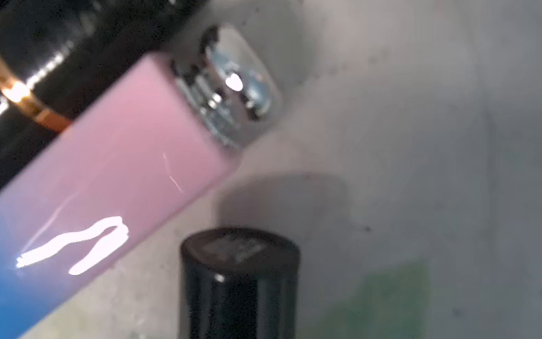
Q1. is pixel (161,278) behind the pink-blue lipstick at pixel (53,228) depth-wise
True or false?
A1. True.

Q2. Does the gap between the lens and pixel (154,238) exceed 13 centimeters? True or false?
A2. False.

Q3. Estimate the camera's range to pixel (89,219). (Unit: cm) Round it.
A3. About 7 centimeters.

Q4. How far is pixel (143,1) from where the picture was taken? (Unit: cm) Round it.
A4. About 7 centimeters.

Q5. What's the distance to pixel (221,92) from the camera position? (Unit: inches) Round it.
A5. About 3 inches.

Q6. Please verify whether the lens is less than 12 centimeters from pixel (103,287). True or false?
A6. True.

